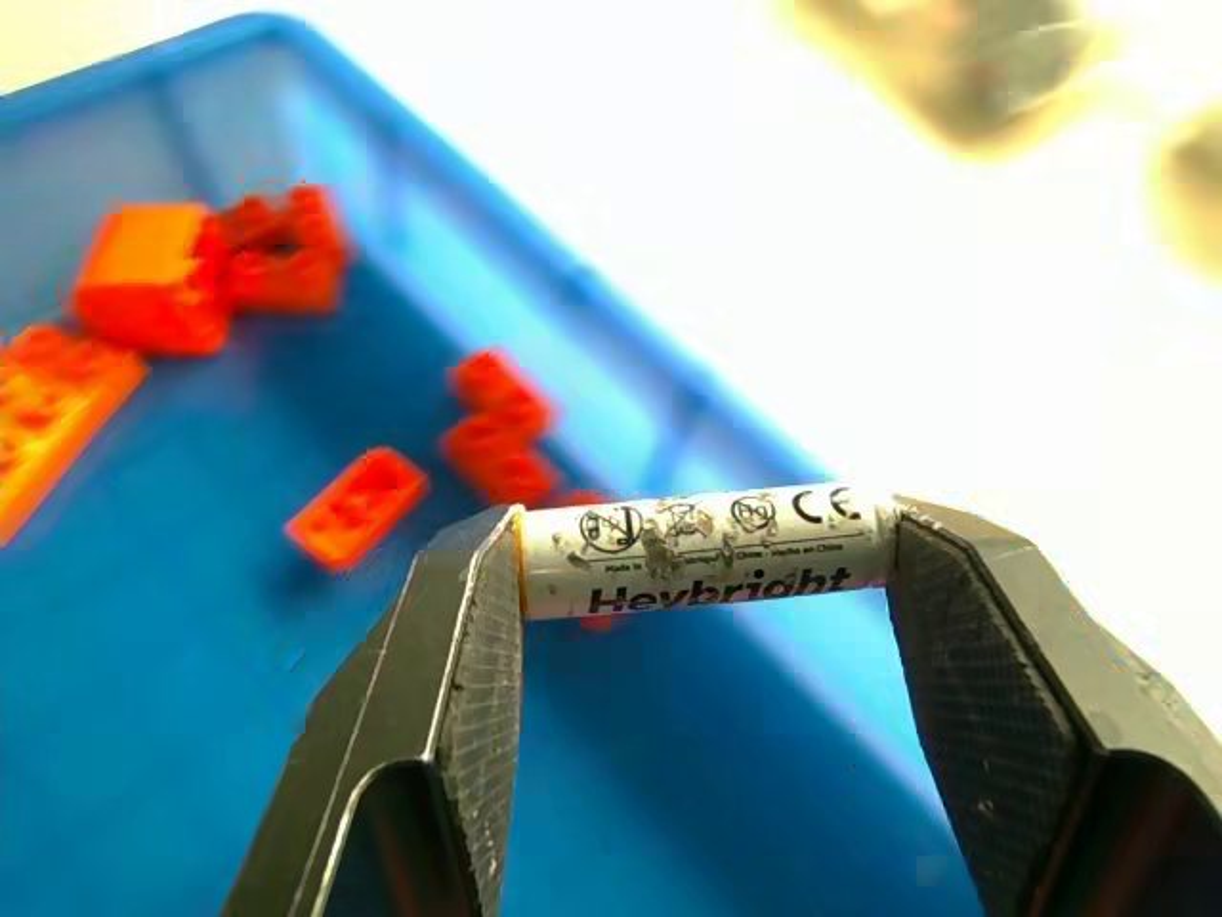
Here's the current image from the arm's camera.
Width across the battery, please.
1.4 cm.
